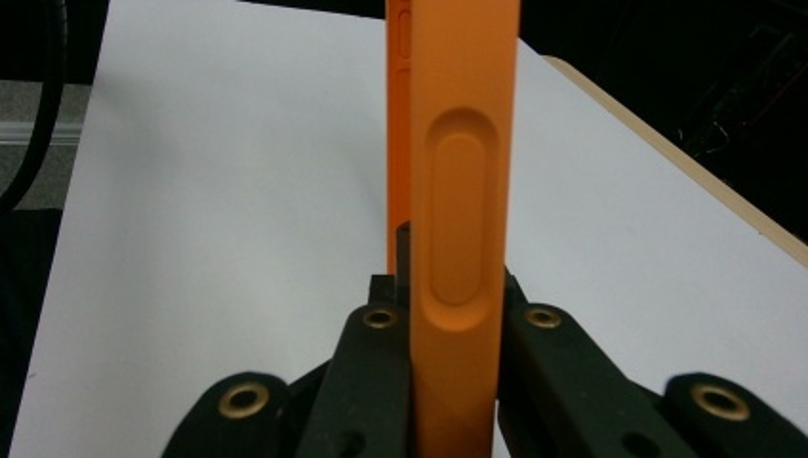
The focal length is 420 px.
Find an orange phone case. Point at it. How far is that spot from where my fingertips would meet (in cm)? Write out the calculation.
Where the fingertips would meet: at (435, 252), depth ≈ 11.2 cm
Orange phone case: at (464, 31), depth ≈ 5.1 cm
Forward = object depth − fingertip depth = 5.1 − 11.2 = -6.1 cm
Right of the fingertips ≈ -0.1 cm
Down from the fingertips ≈ -3.1 cm
Distance = √(forward² + right² + down²) = √((-6.1)² + (-0.1)² + (-3.1)²) = 6.8 cm
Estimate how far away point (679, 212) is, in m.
0.348
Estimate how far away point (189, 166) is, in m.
0.247
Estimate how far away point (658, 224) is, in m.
0.327
